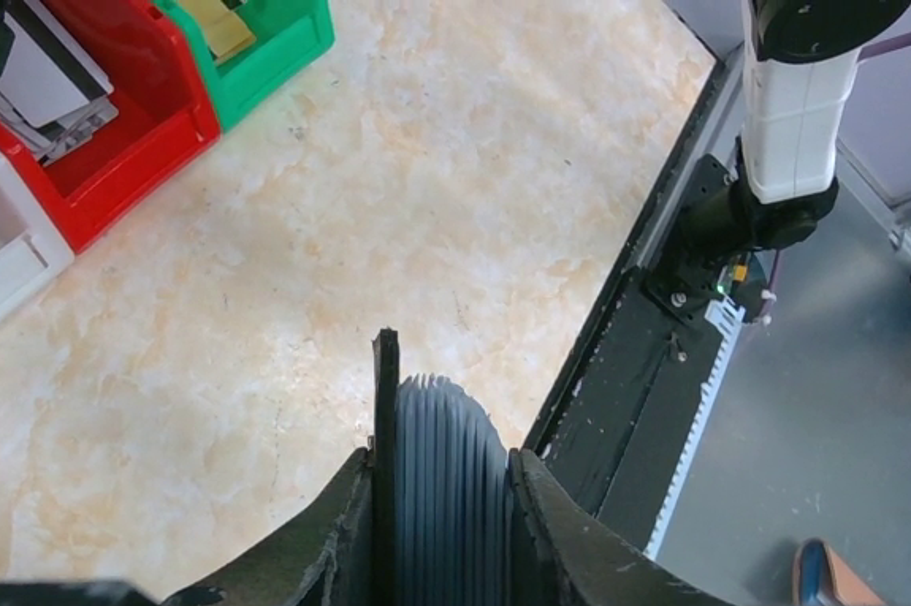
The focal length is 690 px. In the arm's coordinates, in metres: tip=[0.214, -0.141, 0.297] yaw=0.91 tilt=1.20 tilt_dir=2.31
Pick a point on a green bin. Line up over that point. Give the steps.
Green bin: at (284, 38)
Going straight down, the gripper lands at: (447, 468)
Gap right in the image ≈ -0.011 m
Gap up in the image ≈ 0.318 m
Image right, in the arm's axes = (cos(yaw), sin(yaw)) = (cos(0.91), sin(0.91)) = (0.614, 0.790)
Image up, in the arm's axes = (-sin(yaw), cos(yaw)) = (-0.790, 0.614)
Move = gap right × image right + gap up × image up = -0.011 × (0.614, 0.790) + 0.318 × (-0.790, 0.614) = (-0.258, 0.187) m
New position = tip + move = (0.214, -0.141) + (-0.258, 0.187) = (-0.044, 0.046) m
Length of the move = √((-0.258)² + 0.187²) = 0.319 m
Lined up before the move (within 0.02 m)? 0.319 ≥ 0.02, so no
